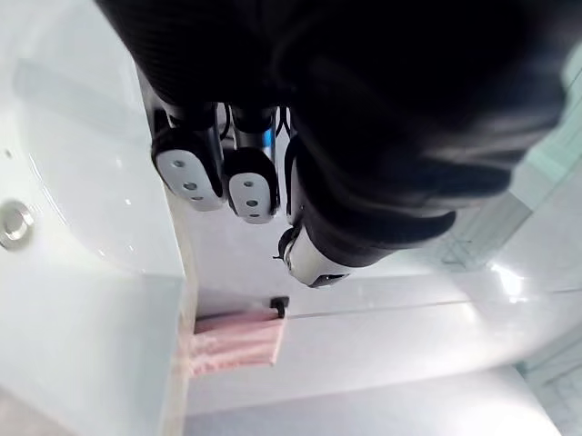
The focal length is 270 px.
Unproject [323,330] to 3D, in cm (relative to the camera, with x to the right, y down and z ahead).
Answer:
(8.8, 36.0, 97.4)

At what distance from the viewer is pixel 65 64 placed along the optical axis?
0.796 ft

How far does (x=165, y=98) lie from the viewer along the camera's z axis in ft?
0.254

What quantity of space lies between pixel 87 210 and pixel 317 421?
60.99 inches

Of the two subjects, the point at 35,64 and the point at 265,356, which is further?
the point at 265,356

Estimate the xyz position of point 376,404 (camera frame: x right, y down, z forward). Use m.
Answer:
(0.435, 0.989, 1.548)

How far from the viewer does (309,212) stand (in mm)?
81

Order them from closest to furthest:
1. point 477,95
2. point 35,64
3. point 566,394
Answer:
1. point 477,95
2. point 35,64
3. point 566,394

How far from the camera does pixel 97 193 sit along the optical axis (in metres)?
0.328

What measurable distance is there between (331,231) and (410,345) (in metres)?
1.377

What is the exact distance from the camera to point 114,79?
0.265 m

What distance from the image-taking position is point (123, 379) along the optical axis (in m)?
0.339

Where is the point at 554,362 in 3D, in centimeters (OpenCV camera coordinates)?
(158.5, 82.9, 168.4)

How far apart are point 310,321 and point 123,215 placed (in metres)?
0.705

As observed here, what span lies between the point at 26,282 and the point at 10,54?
199 millimetres

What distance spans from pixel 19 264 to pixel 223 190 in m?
0.273

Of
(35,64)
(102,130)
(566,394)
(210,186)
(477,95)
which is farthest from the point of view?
(566,394)

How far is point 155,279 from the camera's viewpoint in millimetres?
454

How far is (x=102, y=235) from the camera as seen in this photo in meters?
0.364

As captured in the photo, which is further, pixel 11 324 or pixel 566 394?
pixel 566 394

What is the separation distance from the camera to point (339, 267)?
9.5 centimetres

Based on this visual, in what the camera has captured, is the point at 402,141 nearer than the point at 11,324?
Yes

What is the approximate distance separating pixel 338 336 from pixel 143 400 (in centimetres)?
79.6
